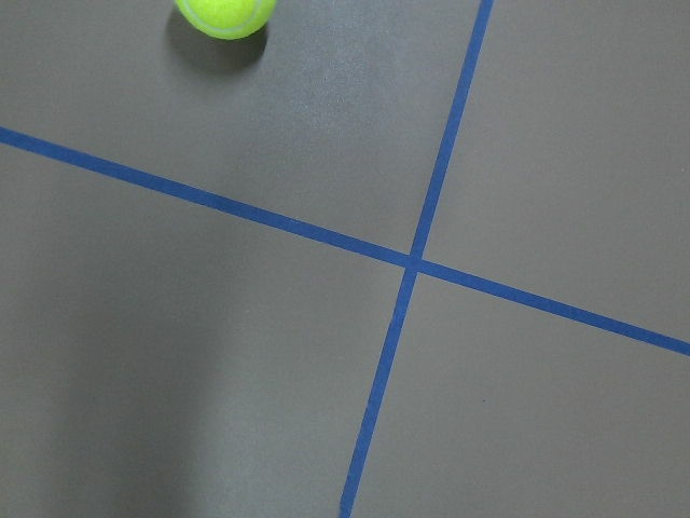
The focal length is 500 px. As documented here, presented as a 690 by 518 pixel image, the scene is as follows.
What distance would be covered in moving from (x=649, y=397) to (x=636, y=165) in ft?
0.63

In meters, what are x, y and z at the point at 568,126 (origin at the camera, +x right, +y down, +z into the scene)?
(0.181, -0.106, 0.403)

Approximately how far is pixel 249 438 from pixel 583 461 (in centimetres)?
26.2

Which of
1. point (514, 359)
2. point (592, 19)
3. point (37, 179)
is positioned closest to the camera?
point (37, 179)

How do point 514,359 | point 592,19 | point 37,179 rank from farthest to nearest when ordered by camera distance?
point 592,19 → point 514,359 → point 37,179

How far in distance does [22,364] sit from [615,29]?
519mm

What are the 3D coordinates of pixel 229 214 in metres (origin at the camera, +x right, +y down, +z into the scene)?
(-0.083, -0.031, 0.355)

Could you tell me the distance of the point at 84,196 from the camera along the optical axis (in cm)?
33.9

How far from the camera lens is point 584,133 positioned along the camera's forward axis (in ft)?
1.33

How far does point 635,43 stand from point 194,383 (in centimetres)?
44.6

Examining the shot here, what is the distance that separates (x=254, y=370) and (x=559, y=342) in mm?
237

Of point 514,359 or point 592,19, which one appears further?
point 592,19

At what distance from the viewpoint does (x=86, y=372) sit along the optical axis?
334mm

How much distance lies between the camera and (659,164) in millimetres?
416

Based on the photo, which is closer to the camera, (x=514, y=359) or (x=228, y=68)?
(x=228, y=68)

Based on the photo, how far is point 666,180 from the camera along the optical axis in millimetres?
417

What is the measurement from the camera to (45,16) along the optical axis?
1.115 feet

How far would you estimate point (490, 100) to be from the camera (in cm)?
39.3

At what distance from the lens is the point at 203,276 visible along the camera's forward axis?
0.35 m

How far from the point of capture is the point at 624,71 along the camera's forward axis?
16.33 inches

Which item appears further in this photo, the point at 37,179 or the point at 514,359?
the point at 514,359

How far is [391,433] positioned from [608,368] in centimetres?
18.5

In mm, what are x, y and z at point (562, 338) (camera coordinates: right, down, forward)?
(172, 64, 394)
